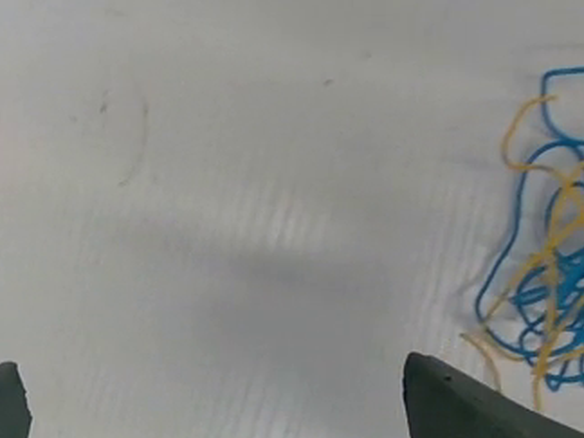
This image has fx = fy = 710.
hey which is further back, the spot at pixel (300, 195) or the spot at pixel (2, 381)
The spot at pixel (300, 195) is further away.
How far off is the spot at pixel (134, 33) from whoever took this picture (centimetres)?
About 27 cm from the camera.
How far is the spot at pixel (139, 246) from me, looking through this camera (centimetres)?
That's 27 cm.
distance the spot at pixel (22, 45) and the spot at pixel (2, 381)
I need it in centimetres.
That's roughly 19 cm.
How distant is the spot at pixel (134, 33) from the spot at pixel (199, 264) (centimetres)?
About 9 cm apart.
